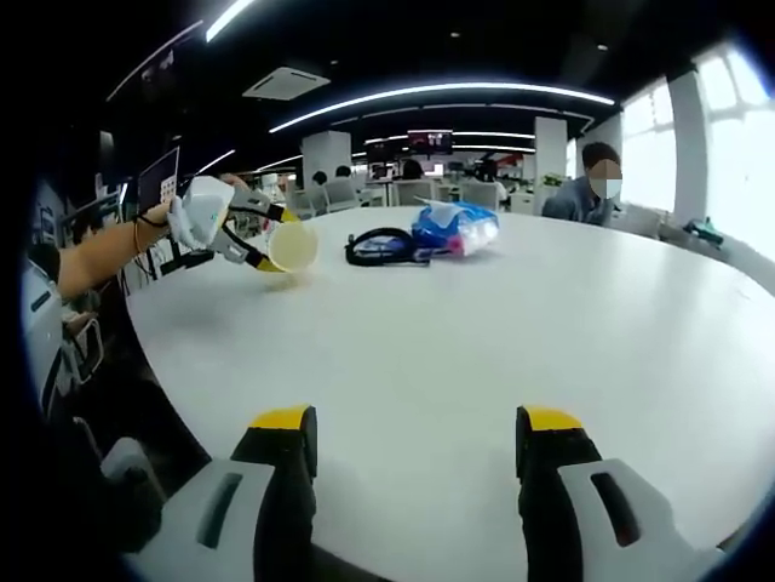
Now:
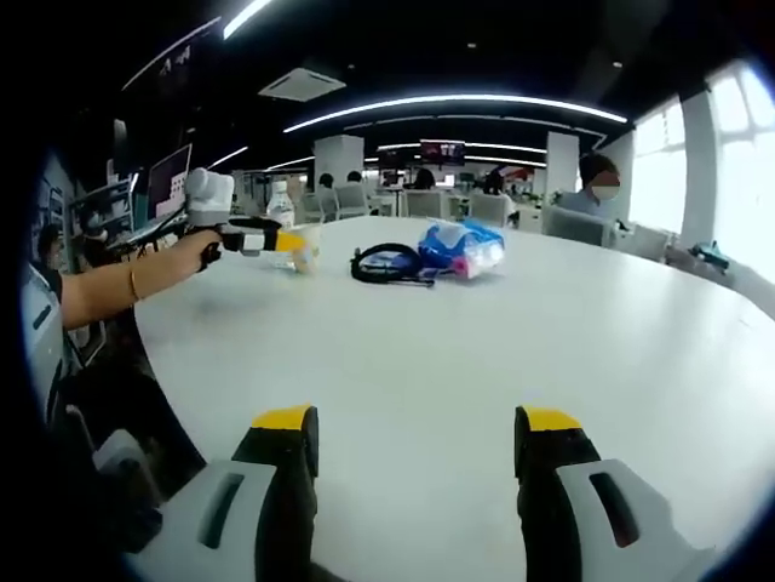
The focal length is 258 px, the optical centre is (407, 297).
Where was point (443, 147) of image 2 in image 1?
[431, 137]
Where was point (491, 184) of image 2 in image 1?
[480, 171]
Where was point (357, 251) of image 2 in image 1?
[351, 238]
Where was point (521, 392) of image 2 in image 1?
[527, 361]
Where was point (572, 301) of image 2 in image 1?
[569, 275]
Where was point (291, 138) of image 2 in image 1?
[277, 138]
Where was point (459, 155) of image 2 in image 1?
[447, 144]
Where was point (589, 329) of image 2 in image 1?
[589, 300]
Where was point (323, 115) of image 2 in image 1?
[309, 113]
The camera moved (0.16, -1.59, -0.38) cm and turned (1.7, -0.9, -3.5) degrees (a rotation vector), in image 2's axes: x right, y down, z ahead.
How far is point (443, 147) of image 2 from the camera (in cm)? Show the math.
Match in image 1: (431, 137)
Lens distortion: too large to triangulate
Depth ≈ 382.9 cm
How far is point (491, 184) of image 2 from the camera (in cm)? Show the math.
Match in image 1: (480, 171)
Lens distortion: too large to triangulate
Depth ≈ 310.0 cm
